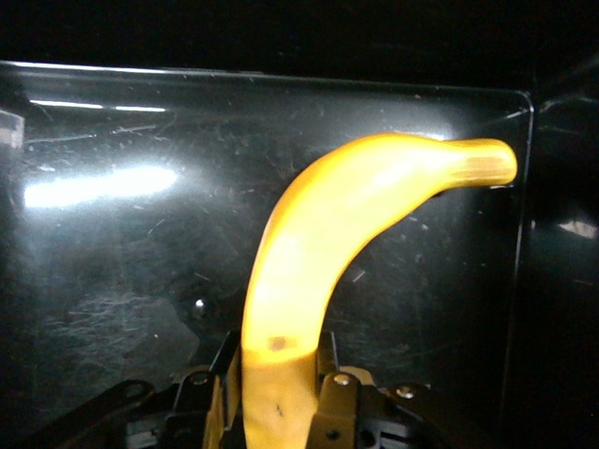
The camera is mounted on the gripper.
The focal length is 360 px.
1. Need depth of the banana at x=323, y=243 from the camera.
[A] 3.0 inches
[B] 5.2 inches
B
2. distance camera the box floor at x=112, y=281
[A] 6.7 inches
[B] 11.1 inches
A
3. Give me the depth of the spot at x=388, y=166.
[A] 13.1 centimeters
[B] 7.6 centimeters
A
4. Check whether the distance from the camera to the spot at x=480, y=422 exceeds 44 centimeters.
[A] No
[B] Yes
A
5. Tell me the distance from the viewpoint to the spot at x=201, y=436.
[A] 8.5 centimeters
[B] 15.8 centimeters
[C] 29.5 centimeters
A
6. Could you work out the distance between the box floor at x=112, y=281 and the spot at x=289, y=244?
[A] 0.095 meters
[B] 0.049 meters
A
